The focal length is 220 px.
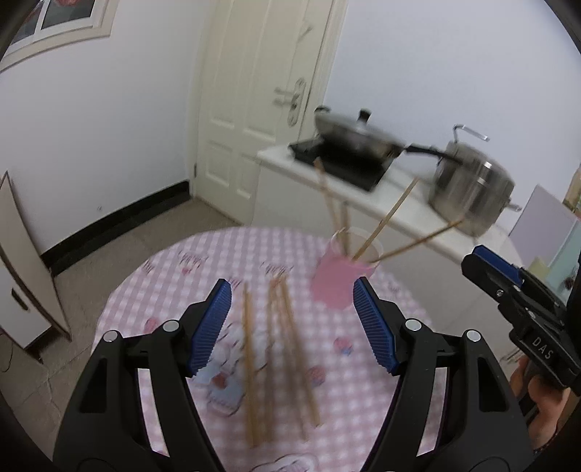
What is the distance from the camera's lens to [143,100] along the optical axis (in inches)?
40.18

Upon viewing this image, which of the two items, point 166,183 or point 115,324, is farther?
point 166,183

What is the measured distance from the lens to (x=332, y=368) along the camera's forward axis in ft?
0.853

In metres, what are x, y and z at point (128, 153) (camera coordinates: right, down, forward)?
(-1.062, -0.457, 1.123)

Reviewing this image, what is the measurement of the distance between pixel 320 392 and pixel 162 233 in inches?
56.15

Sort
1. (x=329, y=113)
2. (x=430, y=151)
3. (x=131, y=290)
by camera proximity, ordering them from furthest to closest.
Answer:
(x=329, y=113), (x=430, y=151), (x=131, y=290)

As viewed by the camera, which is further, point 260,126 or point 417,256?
point 260,126

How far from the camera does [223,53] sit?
1.037 metres

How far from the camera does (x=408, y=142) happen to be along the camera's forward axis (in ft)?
2.663

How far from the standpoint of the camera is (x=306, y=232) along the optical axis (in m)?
0.657

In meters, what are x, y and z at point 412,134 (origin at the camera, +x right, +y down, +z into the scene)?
(0.499, -0.371, 0.787)

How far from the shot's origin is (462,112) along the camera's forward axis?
2.043 feet

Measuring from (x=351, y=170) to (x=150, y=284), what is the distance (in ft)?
1.773

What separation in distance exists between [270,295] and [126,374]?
298 mm

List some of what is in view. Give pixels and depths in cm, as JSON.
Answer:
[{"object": "pink cup", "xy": [336, 281], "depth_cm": 31.3}, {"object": "pink checked tablecloth", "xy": [174, 276], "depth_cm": 32.5}]

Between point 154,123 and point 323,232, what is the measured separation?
134.1 centimetres

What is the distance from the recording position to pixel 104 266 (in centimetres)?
98.2

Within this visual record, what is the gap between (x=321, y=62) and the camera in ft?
2.714
